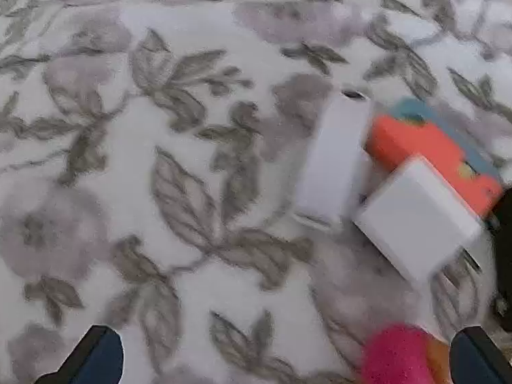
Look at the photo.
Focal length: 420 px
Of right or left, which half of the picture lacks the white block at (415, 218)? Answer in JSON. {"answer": "left"}
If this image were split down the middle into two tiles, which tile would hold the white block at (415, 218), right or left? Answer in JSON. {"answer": "right"}
